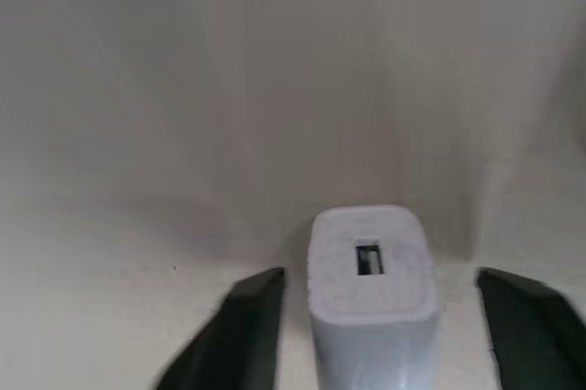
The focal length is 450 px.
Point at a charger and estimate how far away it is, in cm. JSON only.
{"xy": [372, 329], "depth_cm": 8.0}
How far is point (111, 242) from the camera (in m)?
0.107
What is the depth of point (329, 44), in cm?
8.4
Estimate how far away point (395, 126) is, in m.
0.093
